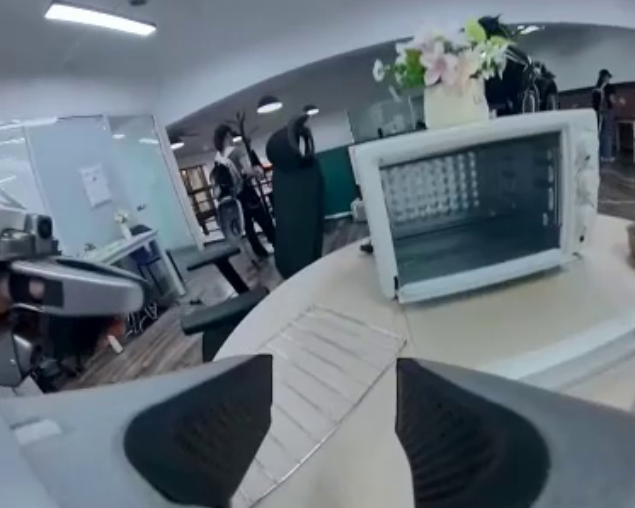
From the camera, the spot at pixel [167, 319] is more distant than the spot at pixel [497, 128] by 2240 millimetres.
In camera coordinates, the rack at pixel [319, 353] has a depth of 397 millimetres.
Looking through the camera, the spot at pixel [278, 0] is about 2370 millimetres away.
